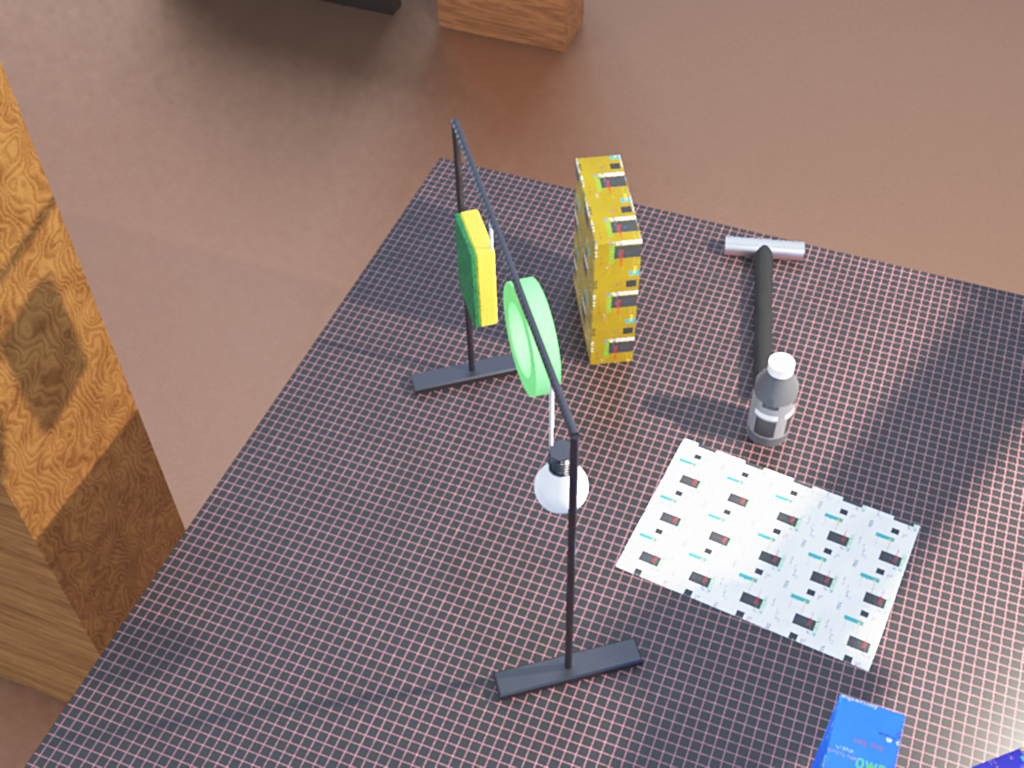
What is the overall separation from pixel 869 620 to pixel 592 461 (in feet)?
1.227

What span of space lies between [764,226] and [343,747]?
1951 millimetres

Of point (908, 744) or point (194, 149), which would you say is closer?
point (908, 744)

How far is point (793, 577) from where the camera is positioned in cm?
138.1

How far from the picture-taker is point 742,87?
3.250 metres

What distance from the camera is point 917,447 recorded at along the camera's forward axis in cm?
150.1

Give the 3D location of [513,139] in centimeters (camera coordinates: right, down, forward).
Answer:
(0.4, -63.1, 312.2)

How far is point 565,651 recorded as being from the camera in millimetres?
1273

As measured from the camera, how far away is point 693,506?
1.449 meters

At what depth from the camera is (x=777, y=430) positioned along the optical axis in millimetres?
1482

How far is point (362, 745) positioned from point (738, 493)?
533 mm

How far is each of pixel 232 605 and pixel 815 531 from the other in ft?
2.232

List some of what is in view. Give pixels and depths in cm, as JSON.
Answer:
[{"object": "hammer", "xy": [763, 287], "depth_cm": 165.6}, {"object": "bulb", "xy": [558, 480], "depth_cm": 112.9}]

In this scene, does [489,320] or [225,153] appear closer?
[489,320]

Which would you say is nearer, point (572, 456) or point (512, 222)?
point (572, 456)

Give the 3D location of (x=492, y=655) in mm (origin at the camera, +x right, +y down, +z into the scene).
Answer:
(-21, 297, 1324)

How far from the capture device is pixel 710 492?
146.2 cm

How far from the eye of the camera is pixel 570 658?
1.281 m
